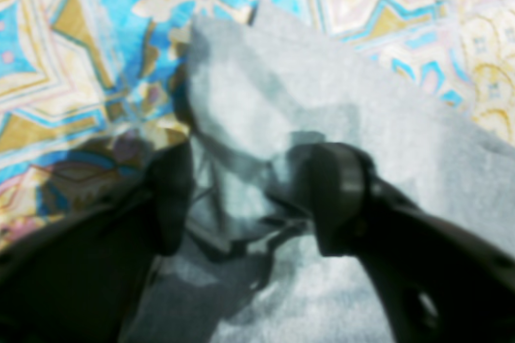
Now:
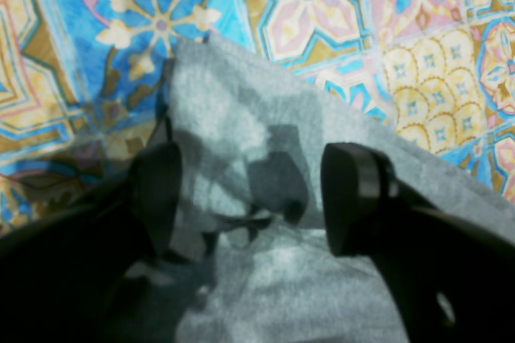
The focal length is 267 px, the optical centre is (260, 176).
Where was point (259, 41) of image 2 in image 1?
[315, 11]
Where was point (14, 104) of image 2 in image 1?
[47, 87]
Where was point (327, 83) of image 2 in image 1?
[393, 61]
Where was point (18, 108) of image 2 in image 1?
[51, 92]
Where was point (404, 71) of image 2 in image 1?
[485, 46]
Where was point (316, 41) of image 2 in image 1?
[382, 9]
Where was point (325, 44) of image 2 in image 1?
[393, 12]
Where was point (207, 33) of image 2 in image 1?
[256, 2]
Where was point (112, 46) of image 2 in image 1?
[150, 20]
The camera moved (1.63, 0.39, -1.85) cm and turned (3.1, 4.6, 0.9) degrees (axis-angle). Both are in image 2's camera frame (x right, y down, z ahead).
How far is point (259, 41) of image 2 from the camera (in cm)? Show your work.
Match in image 1: (315, 11)
Lens distortion: small
Without the rotation = (315, 11) rotated by (-3.1, -4.6, -0.9) degrees = (289, 32)
Parallax in x = 289 − 259 = 30 px
Pixels from centre = 289 − 260 = 29 px
Depth = (focal length × move right − pixels from centre × move ahead) ÷ parallax = (267 × 1.63 − 29 × (-1.85)) ÷ 30 = (435.21 − (-53.65)) ÷ 30 = 488.86 ÷ 30 = 16.3 cm
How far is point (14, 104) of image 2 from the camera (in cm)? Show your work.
Match in image 1: (47, 87)
Lens distortion: small
Without the rotation = (47, 87) rotated by (-3.1, -4.6, -0.9) degrees = (12, 101)
Parallax in y = 101 − 104 = -3 px, too small to triangulate
Estimated depth ≈ 12.2 cm
